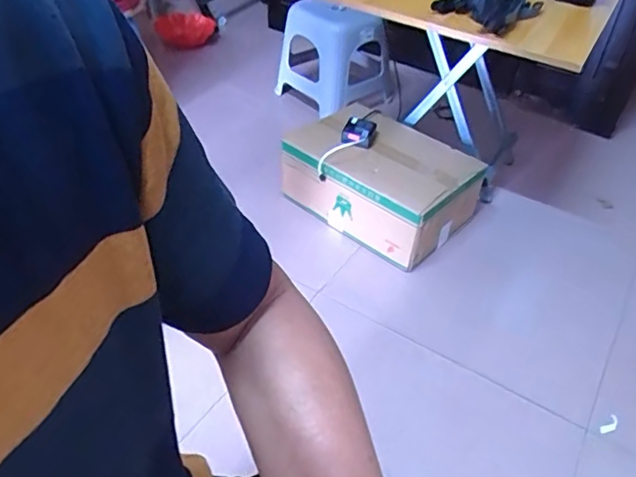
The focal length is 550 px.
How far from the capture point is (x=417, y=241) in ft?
3.992

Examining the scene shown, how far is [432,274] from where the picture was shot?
4.364 ft

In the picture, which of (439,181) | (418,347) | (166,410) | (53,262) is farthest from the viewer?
(439,181)

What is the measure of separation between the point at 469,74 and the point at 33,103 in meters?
1.553

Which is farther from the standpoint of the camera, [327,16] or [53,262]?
[327,16]

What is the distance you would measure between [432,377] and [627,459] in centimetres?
38.2

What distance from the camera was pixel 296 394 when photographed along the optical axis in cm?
33.3

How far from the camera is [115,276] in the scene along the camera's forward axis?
26.0cm

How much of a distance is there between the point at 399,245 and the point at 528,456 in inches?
19.86

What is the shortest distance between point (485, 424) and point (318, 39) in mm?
1173

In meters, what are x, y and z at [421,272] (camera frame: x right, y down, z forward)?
(0.255, 0.083, 1.334)

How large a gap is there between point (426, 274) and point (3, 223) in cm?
119.4

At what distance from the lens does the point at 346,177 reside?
1.250 m

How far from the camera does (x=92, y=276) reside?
24.5 cm

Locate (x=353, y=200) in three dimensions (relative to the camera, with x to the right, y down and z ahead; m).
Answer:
(0.082, -0.088, 1.261)

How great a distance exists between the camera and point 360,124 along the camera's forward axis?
1.331 meters

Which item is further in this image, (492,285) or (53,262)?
(492,285)

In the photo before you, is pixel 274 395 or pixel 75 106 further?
pixel 274 395

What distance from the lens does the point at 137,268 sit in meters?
0.272

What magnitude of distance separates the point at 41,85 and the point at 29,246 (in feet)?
0.201

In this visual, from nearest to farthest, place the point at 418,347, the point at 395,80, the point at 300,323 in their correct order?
the point at 300,323, the point at 418,347, the point at 395,80

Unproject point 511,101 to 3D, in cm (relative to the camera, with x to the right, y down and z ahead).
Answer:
(72.1, -51.1, 199.2)

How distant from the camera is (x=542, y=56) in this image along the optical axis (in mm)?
1007
